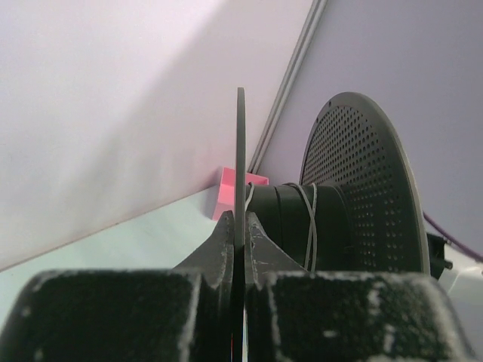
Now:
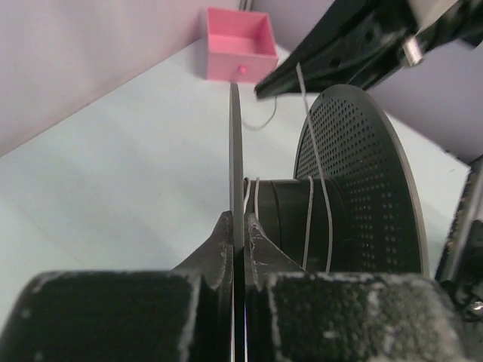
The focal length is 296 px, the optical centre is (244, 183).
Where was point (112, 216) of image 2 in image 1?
hidden
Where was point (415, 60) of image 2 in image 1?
moved
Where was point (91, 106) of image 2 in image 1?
[118, 227]
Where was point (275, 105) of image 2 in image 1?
hidden
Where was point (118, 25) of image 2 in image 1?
[156, 175]
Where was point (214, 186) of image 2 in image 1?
hidden
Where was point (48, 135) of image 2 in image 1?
[80, 245]
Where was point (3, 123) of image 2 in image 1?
[53, 233]
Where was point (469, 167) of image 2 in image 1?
hidden
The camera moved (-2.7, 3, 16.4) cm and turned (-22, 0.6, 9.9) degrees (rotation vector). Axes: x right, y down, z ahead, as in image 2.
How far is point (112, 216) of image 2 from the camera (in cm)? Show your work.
In image 1: hidden, so can't triangulate
Estimated depth ~ 47.4 cm
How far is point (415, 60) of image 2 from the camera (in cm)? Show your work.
In image 1: it moved, so can't triangulate
Estimated depth ~ 19.7 cm
